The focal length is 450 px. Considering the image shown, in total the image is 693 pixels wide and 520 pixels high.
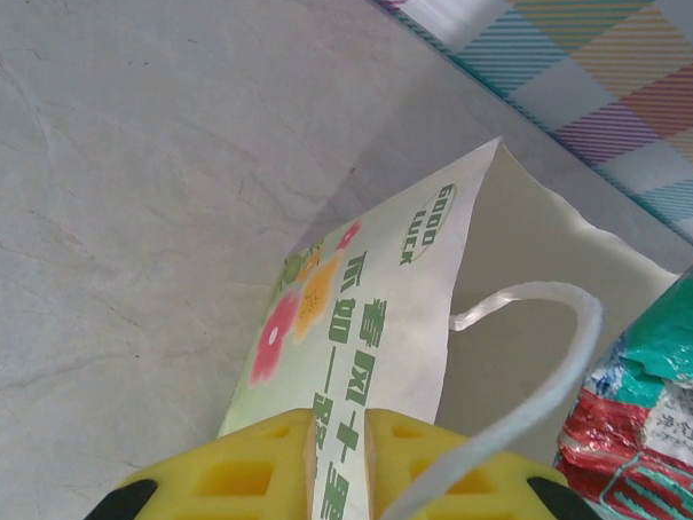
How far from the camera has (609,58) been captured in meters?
0.487

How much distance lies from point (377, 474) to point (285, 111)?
0.398 metres

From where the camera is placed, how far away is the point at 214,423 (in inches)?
13.82

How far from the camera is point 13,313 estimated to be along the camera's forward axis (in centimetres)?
30.3

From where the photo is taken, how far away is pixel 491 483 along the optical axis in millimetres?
63

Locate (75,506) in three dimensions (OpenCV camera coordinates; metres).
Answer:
(-0.187, 0.170, 0.302)

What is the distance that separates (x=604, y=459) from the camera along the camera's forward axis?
0.369 ft

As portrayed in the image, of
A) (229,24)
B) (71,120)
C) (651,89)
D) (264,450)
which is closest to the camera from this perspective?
(264,450)

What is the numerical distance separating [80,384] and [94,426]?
0.032 metres

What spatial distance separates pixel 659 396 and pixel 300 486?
0.290ft

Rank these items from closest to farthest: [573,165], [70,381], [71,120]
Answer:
1. [70,381]
2. [71,120]
3. [573,165]

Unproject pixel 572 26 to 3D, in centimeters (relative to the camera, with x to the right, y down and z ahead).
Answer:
(23.4, -24.1, 46.7)

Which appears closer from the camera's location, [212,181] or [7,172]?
[7,172]

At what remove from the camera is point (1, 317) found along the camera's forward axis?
0.300 metres

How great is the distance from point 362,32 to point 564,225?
1.230 ft

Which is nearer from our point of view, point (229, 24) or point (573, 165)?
point (229, 24)

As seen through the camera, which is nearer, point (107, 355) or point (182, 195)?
point (107, 355)

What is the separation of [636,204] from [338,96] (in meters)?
0.478

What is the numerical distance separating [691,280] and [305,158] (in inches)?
13.95

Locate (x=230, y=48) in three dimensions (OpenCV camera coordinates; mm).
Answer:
(-105, -192, 406)

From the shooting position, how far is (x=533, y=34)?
0.490 meters

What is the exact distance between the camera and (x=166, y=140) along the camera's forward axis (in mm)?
368

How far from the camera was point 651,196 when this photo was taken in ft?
2.153
